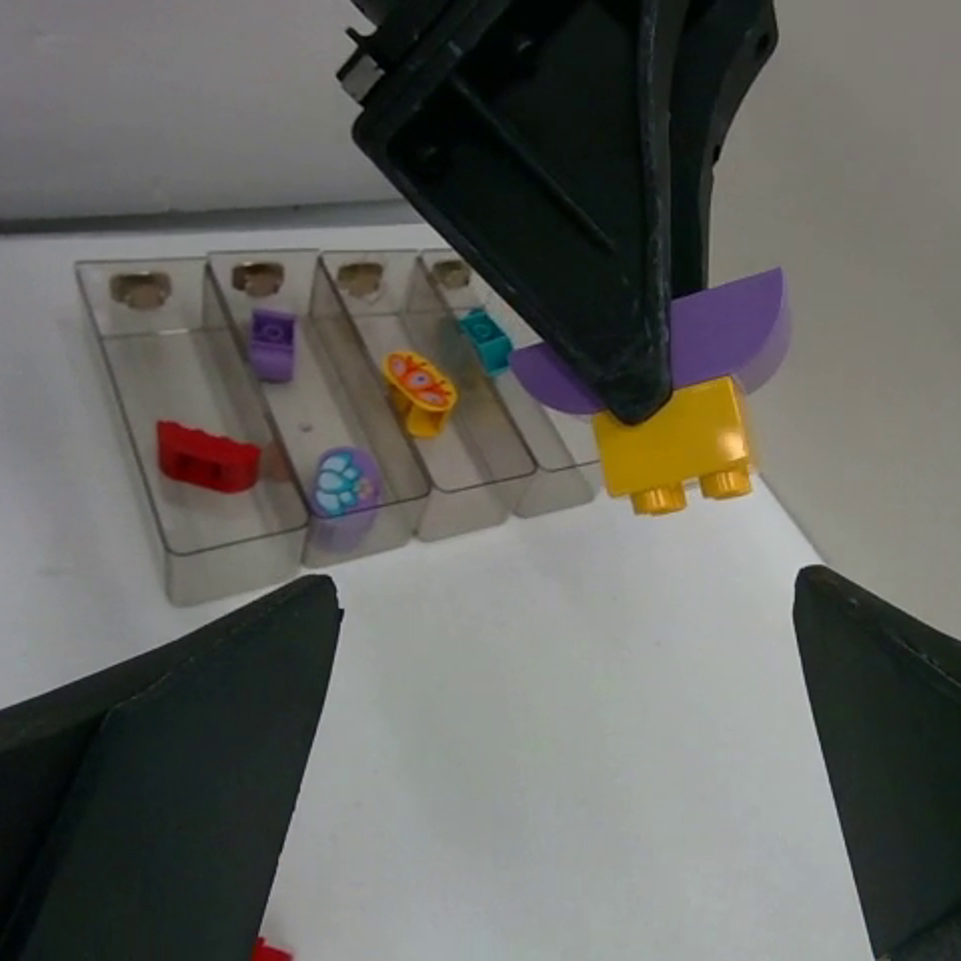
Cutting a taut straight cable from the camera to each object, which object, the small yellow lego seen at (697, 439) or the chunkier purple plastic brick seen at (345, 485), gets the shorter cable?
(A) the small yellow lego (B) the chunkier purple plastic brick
A
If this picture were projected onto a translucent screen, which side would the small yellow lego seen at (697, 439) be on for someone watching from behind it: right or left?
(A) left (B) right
A
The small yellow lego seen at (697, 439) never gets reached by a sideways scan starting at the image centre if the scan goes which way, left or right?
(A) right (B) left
B
